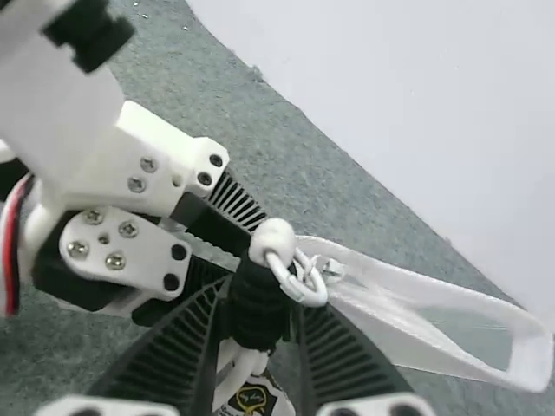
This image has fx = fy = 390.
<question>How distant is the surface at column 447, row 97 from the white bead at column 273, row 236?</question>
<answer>Somewhere around 453 millimeters.</answer>
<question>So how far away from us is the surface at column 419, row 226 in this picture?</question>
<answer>Looks like 551 millimeters.</answer>
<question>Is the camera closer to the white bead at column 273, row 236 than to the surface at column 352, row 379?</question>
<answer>No</answer>
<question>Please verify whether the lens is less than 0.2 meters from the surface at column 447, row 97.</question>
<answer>No</answer>
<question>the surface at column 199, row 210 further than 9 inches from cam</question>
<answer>No</answer>
